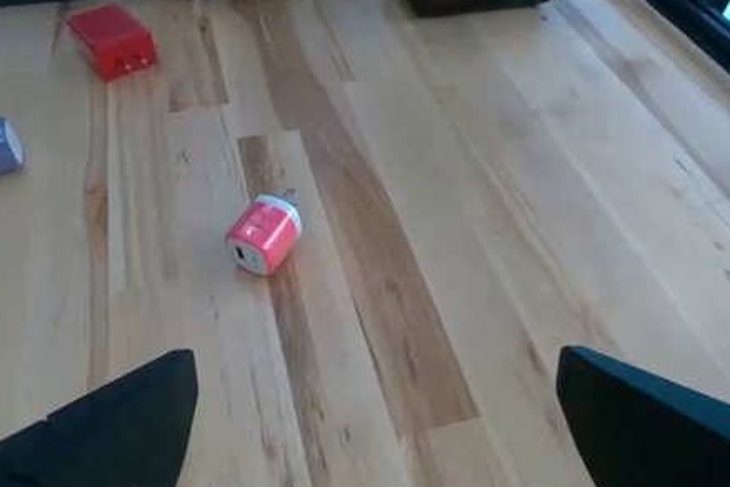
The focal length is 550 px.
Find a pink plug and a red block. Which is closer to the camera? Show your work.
Pink plug: pixel (262, 237), depth ~ 29.3 cm
Red block: pixel (112, 44), depth ~ 39.9 cm
Compare the depths: 29.3 < 39.9
Answer: pink plug
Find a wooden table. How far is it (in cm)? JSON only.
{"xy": [494, 225], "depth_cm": 33.8}
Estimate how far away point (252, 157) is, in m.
0.37
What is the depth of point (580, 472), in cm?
25.0
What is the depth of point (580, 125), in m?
0.40
